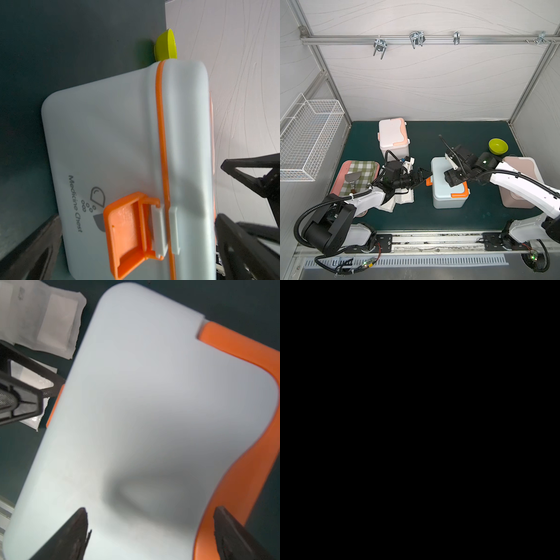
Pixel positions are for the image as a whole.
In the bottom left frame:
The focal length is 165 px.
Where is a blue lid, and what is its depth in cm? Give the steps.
Location: (163, 407)
Endpoints: (52, 416), (255, 502)
Size in pixels = sqrt((255 - 52)**2 + (502 - 416)**2) = 220 px
Actual size ~ 14.6 cm
Distance = focal length * actual size / size in pixels = 165 * 14.6 / 220 = 10.9 cm
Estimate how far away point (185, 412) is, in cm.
11.0
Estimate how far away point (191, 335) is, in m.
0.11
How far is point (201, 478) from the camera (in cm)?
10.9
